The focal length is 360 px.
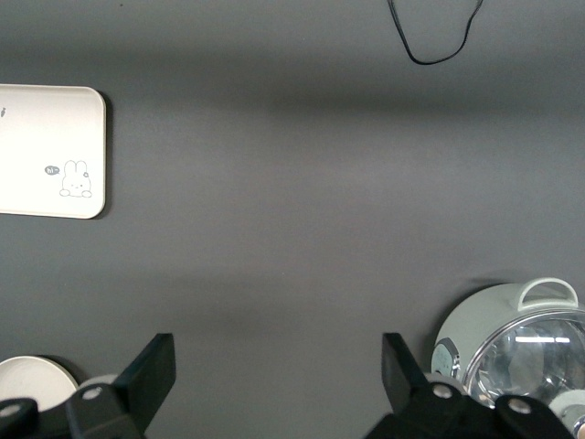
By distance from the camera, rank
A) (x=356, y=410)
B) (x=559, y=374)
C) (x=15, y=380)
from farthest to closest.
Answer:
(x=15, y=380), (x=356, y=410), (x=559, y=374)

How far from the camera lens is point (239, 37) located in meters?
0.565

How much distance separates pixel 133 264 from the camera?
617 millimetres

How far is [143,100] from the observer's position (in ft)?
1.934

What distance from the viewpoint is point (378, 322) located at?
58.3 cm

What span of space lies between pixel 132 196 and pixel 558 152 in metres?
0.687

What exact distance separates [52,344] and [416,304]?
65.6 centimetres

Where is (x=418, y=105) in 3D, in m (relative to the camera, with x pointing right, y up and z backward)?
(0.191, 0.179, -0.547)

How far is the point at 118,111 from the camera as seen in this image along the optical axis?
59.6 cm

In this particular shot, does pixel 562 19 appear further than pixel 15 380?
No

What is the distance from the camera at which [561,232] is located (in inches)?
21.39

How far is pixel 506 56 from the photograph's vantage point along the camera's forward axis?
0.528m

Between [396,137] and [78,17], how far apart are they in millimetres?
565

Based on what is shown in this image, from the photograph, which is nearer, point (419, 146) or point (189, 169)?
point (419, 146)

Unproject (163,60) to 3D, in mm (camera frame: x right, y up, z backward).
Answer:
(-218, 265, -581)

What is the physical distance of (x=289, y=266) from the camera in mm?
589

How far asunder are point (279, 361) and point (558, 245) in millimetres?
486

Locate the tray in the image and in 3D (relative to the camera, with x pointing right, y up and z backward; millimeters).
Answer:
[50, 151], at (-427, 122, -613)
